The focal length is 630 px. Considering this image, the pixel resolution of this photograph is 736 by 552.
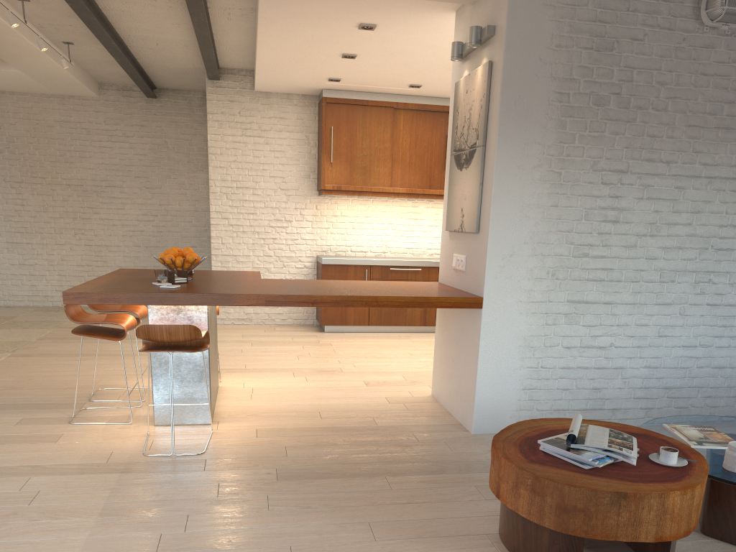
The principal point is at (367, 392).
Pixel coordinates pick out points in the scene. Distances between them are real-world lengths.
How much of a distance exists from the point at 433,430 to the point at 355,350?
2710 mm

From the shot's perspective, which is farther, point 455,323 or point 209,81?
point 209,81

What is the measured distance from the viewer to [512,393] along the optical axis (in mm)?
4198

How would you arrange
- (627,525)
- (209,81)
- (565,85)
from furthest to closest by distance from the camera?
1. (209,81)
2. (565,85)
3. (627,525)

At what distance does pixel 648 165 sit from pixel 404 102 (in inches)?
166

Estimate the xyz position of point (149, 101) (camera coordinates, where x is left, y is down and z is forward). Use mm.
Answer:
(3027, -4026, 8666)

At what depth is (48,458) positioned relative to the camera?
3.54 meters

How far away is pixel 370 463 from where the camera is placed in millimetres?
3641

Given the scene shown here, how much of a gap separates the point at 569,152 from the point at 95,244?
7.35 m

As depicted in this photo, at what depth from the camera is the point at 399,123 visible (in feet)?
24.6

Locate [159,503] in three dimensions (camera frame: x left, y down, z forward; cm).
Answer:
(102, 54, 305)

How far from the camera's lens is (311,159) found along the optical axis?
7783 mm

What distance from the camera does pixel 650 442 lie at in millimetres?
2810

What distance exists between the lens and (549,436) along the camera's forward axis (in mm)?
2838

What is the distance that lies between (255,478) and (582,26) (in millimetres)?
3204

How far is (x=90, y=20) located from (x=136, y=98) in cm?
362

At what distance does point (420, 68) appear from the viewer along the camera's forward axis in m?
6.10

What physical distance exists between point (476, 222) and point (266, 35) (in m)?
2.68

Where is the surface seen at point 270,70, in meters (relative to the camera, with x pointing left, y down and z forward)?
(1.00, -3.30, 6.42)

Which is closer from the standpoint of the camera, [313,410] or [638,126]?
[638,126]

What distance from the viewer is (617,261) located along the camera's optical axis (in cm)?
408

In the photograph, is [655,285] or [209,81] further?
[209,81]

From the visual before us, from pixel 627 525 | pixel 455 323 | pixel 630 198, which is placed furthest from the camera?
pixel 455 323
